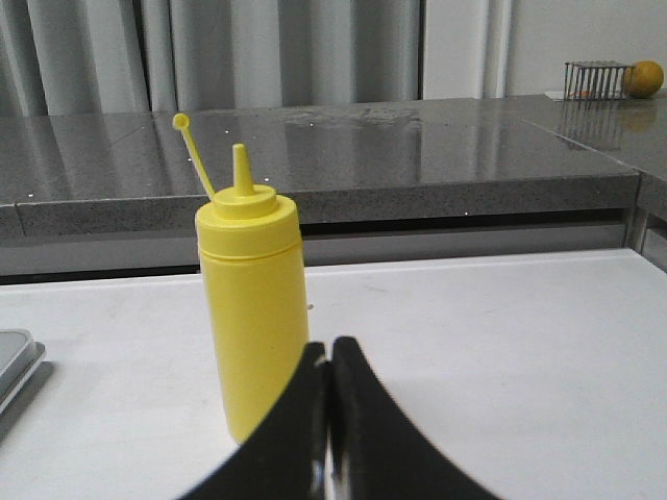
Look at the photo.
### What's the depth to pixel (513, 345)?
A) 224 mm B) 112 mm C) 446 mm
C

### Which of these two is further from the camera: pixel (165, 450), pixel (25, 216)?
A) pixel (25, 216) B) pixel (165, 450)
A

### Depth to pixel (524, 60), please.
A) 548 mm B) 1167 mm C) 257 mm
B

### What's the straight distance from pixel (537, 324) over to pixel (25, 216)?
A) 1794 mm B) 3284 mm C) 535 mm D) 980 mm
C

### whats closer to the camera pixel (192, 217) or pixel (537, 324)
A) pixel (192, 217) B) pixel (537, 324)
B

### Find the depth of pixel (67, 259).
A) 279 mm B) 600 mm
B

